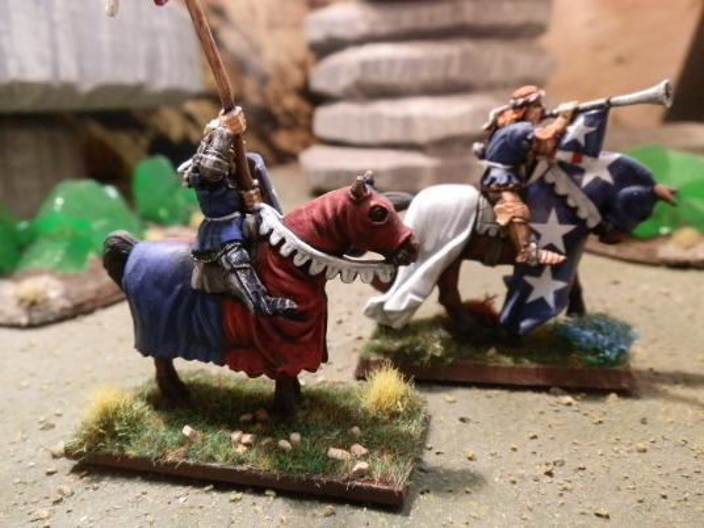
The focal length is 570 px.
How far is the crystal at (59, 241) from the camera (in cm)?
20.0
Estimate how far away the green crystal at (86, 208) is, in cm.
22.2
